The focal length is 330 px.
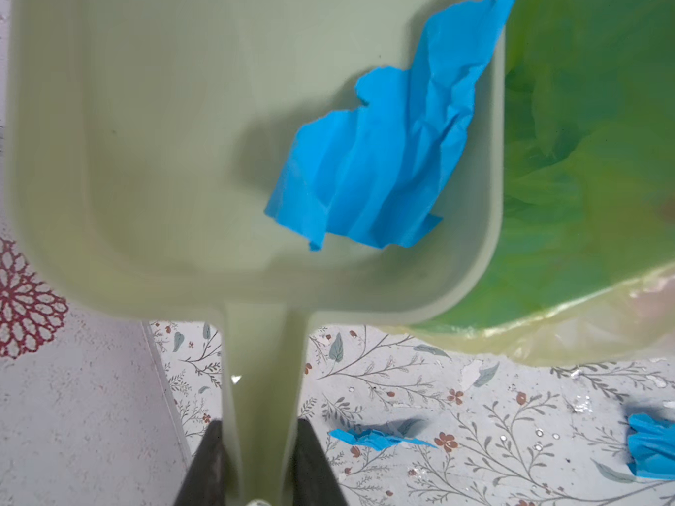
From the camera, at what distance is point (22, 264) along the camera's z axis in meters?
0.402

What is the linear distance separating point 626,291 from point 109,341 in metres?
0.605

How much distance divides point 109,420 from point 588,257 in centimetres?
57.2

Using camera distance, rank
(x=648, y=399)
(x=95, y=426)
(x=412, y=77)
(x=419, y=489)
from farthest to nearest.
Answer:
(x=95, y=426) > (x=419, y=489) > (x=648, y=399) > (x=412, y=77)

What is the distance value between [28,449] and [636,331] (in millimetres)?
547

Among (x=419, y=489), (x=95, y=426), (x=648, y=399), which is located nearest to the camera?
(x=648, y=399)

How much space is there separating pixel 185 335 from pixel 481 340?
453 millimetres

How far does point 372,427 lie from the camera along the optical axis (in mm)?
403

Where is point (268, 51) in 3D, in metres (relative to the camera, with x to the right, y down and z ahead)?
(-0.022, -0.059, 0.102)

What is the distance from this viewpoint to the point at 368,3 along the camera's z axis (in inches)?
4.35

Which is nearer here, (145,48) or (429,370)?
(145,48)

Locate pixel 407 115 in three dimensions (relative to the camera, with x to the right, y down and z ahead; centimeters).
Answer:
(2.0, -4.1, 11.3)

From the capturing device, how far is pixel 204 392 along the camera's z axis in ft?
1.520

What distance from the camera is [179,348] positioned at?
0.476m

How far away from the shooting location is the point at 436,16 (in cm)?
11.2

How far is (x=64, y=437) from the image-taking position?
14.68 inches

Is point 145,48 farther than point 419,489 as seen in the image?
No

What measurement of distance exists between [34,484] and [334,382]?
0.380 m

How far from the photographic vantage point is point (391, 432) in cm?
39.8

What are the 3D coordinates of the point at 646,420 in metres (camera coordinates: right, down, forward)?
(0.239, 0.126, 0.337)

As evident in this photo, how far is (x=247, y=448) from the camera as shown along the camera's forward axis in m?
0.075

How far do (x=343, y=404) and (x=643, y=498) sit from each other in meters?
0.251

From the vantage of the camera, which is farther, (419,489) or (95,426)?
(95,426)
